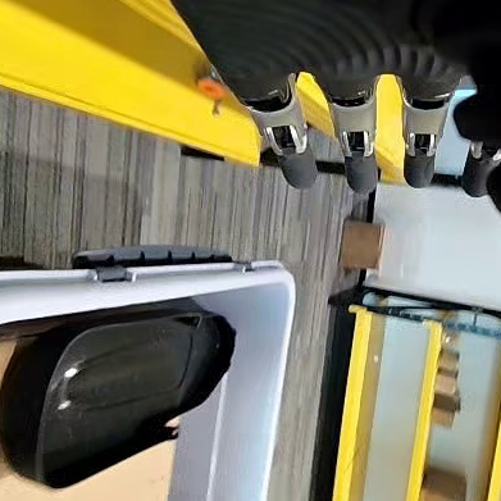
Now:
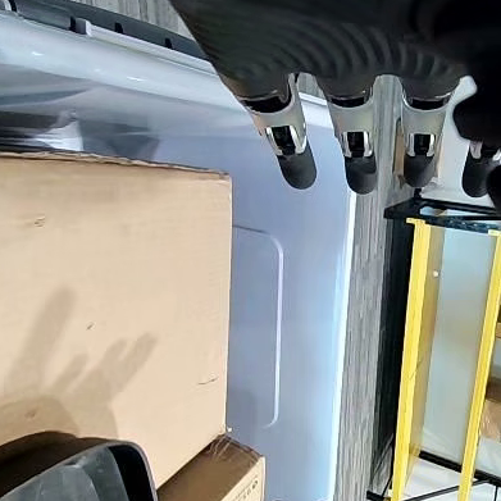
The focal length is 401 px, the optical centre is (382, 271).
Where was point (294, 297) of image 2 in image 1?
[233, 404]
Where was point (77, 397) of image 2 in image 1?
[59, 496]
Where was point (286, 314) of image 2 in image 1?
[225, 418]
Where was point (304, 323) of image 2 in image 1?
[240, 426]
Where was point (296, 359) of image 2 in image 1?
[231, 458]
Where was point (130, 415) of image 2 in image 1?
out of view
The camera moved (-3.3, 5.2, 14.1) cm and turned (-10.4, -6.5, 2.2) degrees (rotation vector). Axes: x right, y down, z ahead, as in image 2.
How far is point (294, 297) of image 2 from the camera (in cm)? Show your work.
In image 1: (233, 404)
Lens distortion: small
Corrected for the turn = (233, 404) rotated by (10.4, 6.5, -2.2) degrees = (291, 328)
Shift in y = 328 - 297 = 31 px
Pixels from centre = 328 - 271 = 57 px
Depth = (focal length * move down - pixels from centre * move ahead) / shift = (401 * 5.2 - 57 * 14.1) / 31 = (2085.2 - 803.7) / 31 = 1281.5 / 31 = 41.3 cm
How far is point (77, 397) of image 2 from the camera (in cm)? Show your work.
In image 1: (59, 496)
Lens distortion: small
Corrected for the turn = (59, 496) rotated by (10.4, 6.5, -2.2) degrees = (155, 405)
Shift in x = 155 - 77 = 78 px
Pixels from centre = 155 - 382 = -227 px
Depth = (focal length * move right - pixels from centre * move ahead) / shift = (401 * (-3.3) - (-227) * 14.1) / 78 = (-1323.3 - (-3200.7)) / 78 = 1877.4 / 78 = 24.1 cm
